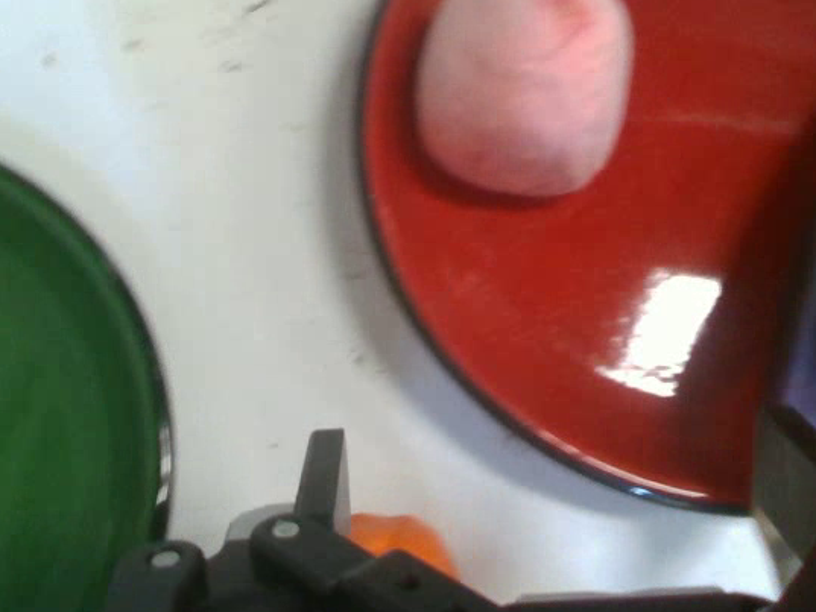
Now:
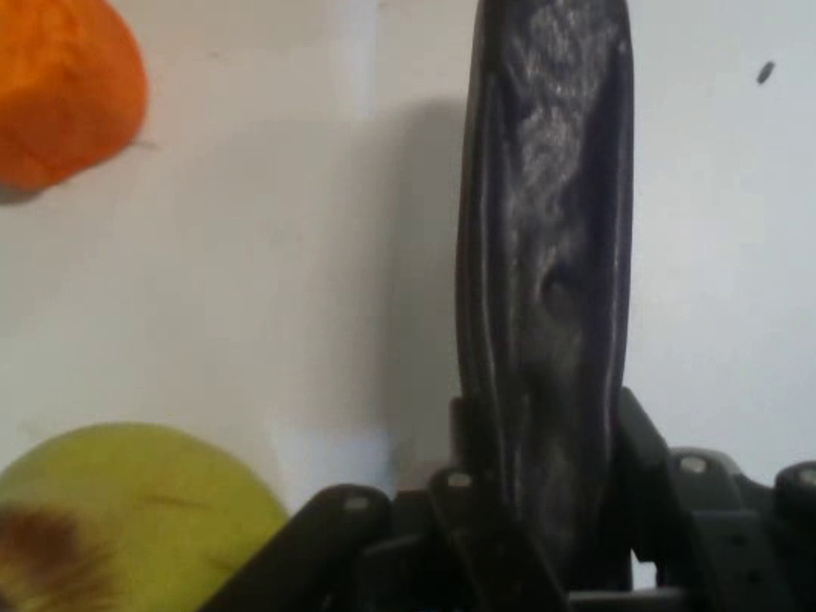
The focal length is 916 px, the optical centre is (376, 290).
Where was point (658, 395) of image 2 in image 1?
out of view
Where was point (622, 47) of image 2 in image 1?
out of view
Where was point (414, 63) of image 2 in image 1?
out of view
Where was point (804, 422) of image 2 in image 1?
out of view
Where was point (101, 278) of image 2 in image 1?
out of view
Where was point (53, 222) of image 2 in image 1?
out of view
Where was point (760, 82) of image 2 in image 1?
out of view
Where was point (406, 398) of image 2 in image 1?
out of view
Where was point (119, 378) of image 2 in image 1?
out of view
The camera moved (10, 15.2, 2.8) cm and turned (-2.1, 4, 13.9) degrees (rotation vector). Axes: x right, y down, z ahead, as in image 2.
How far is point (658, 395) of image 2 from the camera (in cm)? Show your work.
Match in image 1: out of view, so can't triangulate
Estimated depth ≈ 25.7 cm
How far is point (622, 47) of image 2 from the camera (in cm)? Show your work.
Match in image 1: out of view, so can't triangulate
Estimated depth ≈ 18.2 cm
